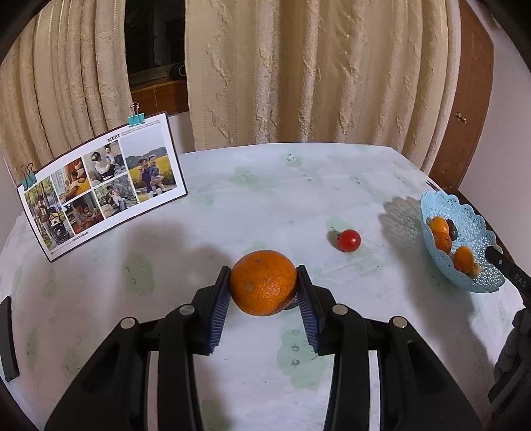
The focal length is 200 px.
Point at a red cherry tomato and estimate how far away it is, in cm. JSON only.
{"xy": [349, 240], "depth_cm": 23.4}
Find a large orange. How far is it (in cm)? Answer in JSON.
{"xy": [264, 276], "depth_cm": 10.1}
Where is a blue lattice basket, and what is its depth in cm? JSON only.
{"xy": [435, 204], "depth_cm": 27.2}
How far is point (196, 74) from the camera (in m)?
0.423
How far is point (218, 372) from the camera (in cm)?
14.1
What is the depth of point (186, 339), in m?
0.059
